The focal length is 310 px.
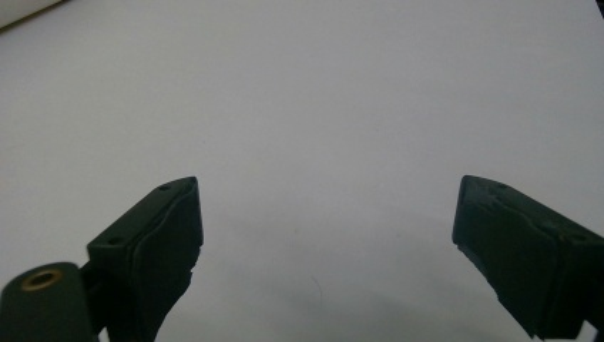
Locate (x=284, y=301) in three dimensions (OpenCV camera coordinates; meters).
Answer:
(-0.007, 0.051, 0.122)

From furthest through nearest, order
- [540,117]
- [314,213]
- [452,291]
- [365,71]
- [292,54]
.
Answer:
[292,54] > [365,71] > [540,117] > [314,213] > [452,291]

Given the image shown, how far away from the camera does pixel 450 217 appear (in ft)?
0.464

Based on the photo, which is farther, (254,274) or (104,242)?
(254,274)

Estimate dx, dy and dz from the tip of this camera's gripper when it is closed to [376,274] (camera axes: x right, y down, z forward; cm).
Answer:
(2.2, 3.6, 1.4)

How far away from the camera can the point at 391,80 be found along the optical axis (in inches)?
8.39

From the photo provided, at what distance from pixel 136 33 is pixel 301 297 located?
0.926 ft

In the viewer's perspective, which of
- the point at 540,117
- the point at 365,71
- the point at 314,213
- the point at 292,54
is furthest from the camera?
the point at 292,54

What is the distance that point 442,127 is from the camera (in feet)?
0.593

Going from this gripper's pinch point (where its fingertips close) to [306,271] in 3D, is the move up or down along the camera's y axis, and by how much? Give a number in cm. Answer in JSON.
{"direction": "down", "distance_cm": 3.5}

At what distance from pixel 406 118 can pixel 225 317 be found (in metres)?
0.144

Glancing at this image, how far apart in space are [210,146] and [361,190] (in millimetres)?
90

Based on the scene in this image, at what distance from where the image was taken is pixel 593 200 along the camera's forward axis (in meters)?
0.144

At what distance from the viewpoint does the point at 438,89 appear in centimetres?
20.4

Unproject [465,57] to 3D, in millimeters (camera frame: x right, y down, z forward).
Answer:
(120, -83, 226)

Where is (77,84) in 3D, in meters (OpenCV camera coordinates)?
(-0.169, -0.065, 0.232)

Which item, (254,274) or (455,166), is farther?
(455,166)

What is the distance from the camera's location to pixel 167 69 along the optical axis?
239 millimetres

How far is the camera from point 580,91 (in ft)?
0.641

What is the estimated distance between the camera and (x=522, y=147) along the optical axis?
0.548ft

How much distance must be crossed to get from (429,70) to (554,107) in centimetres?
7.8

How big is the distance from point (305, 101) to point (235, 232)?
0.330 feet

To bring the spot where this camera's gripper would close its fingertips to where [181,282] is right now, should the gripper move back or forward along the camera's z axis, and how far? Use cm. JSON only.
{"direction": "back", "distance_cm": 3.2}

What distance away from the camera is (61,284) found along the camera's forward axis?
57mm

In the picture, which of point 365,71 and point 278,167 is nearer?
point 278,167

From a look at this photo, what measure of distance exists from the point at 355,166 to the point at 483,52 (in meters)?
0.153

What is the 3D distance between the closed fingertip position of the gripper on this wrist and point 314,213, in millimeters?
38
